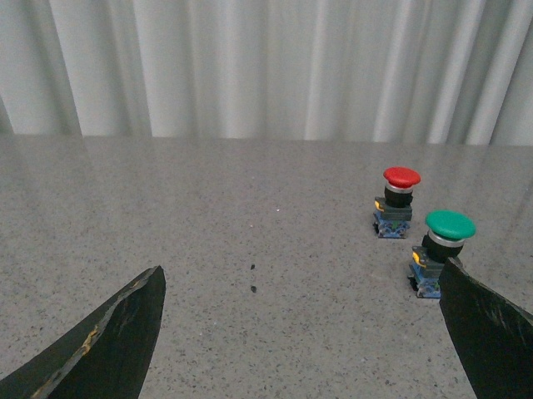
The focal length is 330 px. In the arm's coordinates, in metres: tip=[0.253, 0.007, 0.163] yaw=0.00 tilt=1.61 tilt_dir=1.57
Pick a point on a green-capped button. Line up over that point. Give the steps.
Green-capped button: at (450, 224)
Going straight down, the gripper lands: below the picture
Offset right in the picture ≈ 0.145 m
Offset up in the picture ≈ 0.152 m
Picture right, in the arm's axes = (cos(yaw), sin(yaw)) = (cos(0.00), sin(0.00)) = (1.000, 0.000)
Picture up, in the arm's axes = (-sin(yaw), cos(yaw)) = (0.000, 1.000)
Move = offset right * picture right + offset up * picture up = 0.145 * (1.000, 0.000) + 0.152 * (0.000, 1.000) = (0.145, 0.152) m
Goal = tip + move = (0.253, 0.007) + (0.145, 0.152) = (0.398, 0.159) m
Distance to move = sqrt(0.145^2 + 0.152^2) = 0.210 m
Already lined up (within 0.02 m)? 0.210 >= 0.02, so no
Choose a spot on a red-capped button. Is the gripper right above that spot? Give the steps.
Red-capped button: at (402, 178)
Going straight down, the gripper lands: below the picture
Offset right in the picture ≈ 0.137 m
Offset up in the picture ≈ 0.242 m
Picture right, in the arm's axes = (cos(yaw), sin(yaw)) = (cos(0.00), sin(0.00)) = (1.000, 0.000)
Picture up, in the arm's axes = (-sin(yaw), cos(yaw)) = (0.000, 1.000)
Move = offset right * picture right + offset up * picture up = 0.137 * (1.000, 0.000) + 0.242 * (0.000, 1.000) = (0.137, 0.242) m
Goal = tip + move = (0.253, 0.007) + (0.137, 0.242) = (0.390, 0.249) m
Distance to move = sqrt(0.137^2 + 0.242^2) = 0.278 m
Lined up (within 0.02 m)? 0.278 >= 0.02, so no
